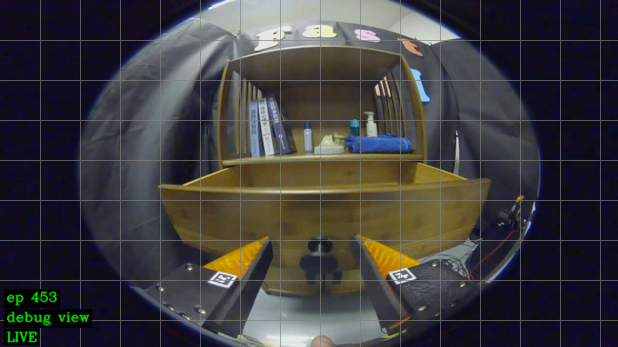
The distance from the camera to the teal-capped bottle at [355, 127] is fifty-eight centimetres.
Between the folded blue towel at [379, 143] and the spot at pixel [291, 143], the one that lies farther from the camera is the spot at pixel [291, 143].
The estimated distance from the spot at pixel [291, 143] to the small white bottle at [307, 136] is seven centimetres.
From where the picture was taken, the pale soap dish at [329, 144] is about forty-two centimetres away.
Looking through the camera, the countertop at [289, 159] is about thirty-seven centimetres away.
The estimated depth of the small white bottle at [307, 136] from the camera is sixty-one centimetres.
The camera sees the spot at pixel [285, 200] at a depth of fifteen centimetres.
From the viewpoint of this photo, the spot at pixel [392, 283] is six centimetres away.
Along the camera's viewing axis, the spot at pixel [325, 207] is fifteen centimetres out.
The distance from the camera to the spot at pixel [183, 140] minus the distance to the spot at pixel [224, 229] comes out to thirty-four centimetres.
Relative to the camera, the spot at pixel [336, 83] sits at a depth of fifty-nine centimetres.
